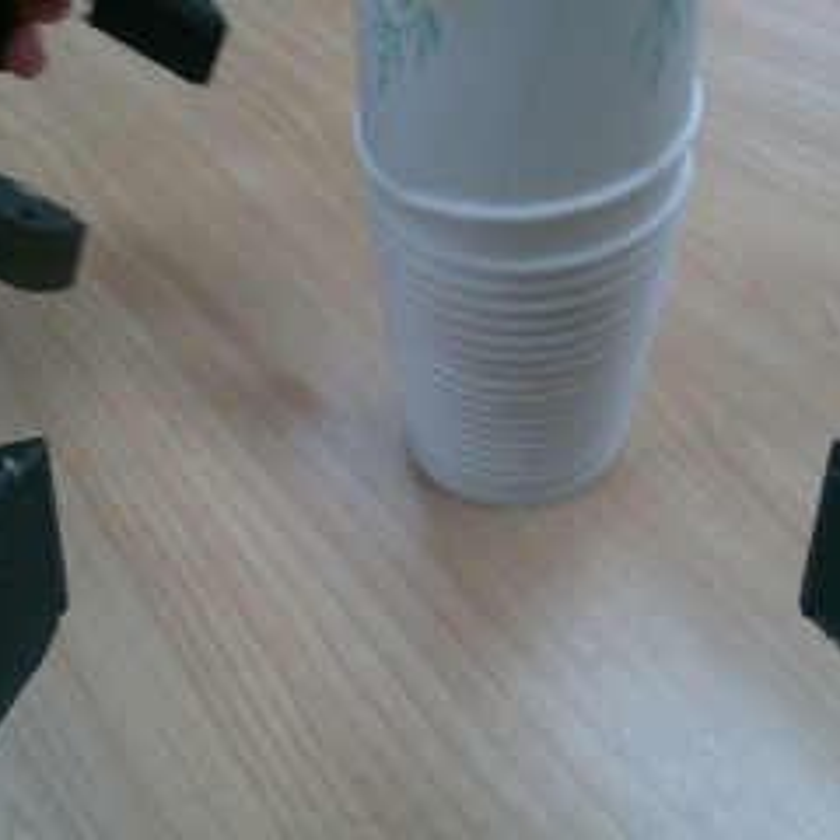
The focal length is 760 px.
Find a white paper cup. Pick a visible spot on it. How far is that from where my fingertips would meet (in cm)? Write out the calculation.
Where the fingertips would meet: at (422, 463), depth ≈ 11.2 cm
White paper cup: at (526, 96), depth ≈ 12.7 cm
Forward = object depth - fingertip depth = 12.7 - 11.2 = 1.5 cm
Right of the fingertips ≈ 1.9 cm
Down from the fingertips ≈ -6.1 cm
Total distance = sqrt(forward^2 + right^2 + down^2) = sqrt(1.5^2 + 1.9^2 + (-6.1)^2) = 6.6 cm
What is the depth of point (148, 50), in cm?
23.7
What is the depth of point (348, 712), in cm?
20.3
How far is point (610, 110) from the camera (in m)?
0.130
